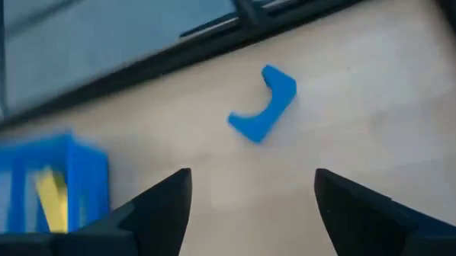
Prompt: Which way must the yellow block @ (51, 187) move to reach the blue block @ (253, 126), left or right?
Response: right

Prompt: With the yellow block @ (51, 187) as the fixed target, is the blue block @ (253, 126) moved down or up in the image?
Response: down

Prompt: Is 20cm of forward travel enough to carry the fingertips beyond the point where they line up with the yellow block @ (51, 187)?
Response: yes

